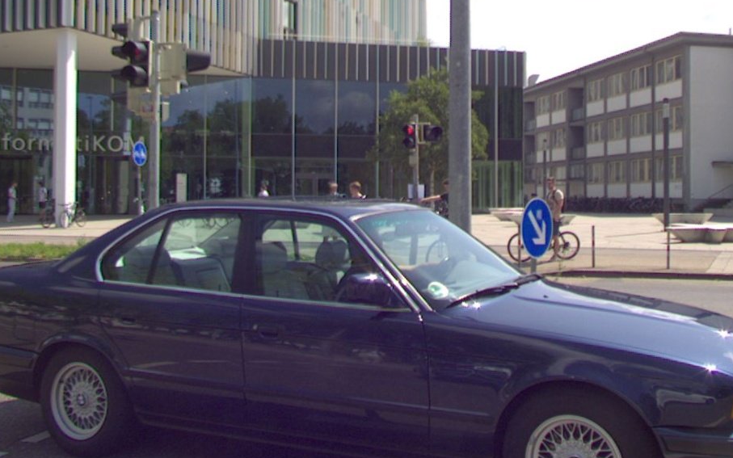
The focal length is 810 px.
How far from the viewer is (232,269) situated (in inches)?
213

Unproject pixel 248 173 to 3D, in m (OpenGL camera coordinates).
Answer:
(-6.72, 3.18, -46.64)

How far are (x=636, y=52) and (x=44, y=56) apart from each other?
37595 millimetres

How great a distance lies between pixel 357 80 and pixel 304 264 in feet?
142

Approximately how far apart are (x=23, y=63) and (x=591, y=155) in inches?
1640

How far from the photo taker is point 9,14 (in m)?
34.5

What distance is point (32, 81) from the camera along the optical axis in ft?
156

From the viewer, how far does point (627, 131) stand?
57.4 m

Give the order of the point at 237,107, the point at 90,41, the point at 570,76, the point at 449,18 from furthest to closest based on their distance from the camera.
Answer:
the point at 570,76 → the point at 237,107 → the point at 90,41 → the point at 449,18

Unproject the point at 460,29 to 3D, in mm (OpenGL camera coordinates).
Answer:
(951, 1962, -8008)

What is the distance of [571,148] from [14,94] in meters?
43.3

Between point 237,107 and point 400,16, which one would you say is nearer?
point 237,107

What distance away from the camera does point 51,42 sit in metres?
35.8

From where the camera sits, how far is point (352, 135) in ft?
157

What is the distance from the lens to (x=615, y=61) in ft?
190

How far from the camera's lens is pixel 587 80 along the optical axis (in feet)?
209

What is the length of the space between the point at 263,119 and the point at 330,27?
11878mm

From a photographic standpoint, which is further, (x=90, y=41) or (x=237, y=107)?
(x=237, y=107)

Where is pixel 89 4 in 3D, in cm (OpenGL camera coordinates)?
(-1178, 932, -3446)

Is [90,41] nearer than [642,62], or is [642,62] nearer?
[90,41]

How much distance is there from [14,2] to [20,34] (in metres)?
1.50

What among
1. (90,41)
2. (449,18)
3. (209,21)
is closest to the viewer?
(449,18)

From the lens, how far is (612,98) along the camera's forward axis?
60.6 metres
